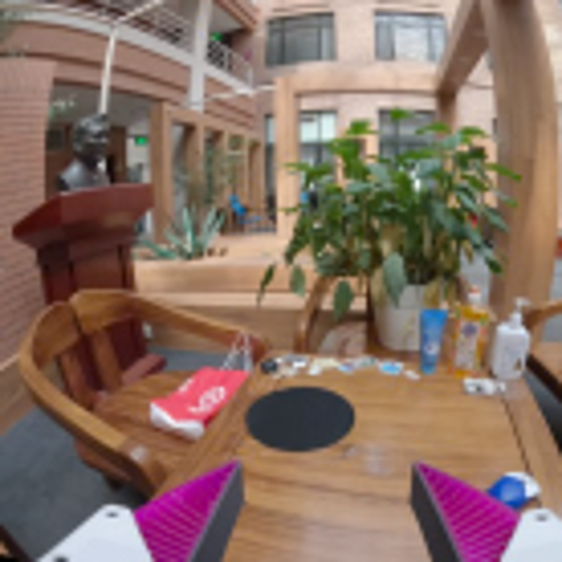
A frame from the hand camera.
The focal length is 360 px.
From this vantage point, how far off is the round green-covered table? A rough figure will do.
There isn't a round green-covered table in this view.
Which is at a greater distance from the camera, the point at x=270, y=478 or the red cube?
I can't spot any red cube.
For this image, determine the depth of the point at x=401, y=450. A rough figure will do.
about 21 inches
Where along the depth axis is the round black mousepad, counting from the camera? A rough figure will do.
about 26 inches
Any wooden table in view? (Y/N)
Y
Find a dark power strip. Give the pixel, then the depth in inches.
I can't find the dark power strip in this picture.
